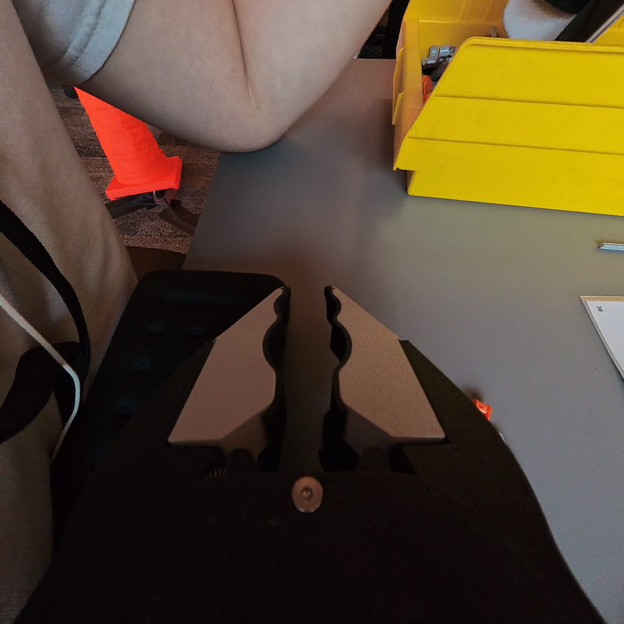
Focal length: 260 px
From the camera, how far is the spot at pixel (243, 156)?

24.8 centimeters

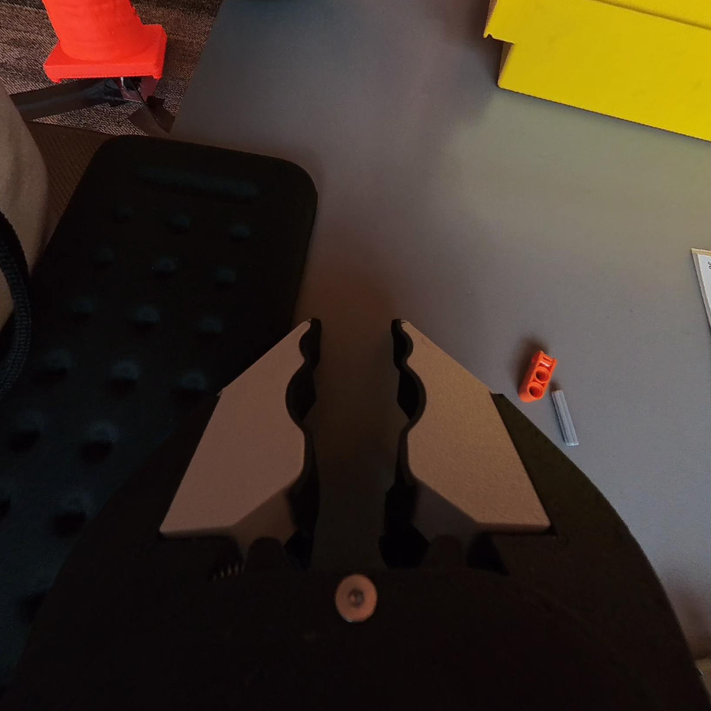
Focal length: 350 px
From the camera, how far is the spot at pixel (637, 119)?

20.4 centimeters

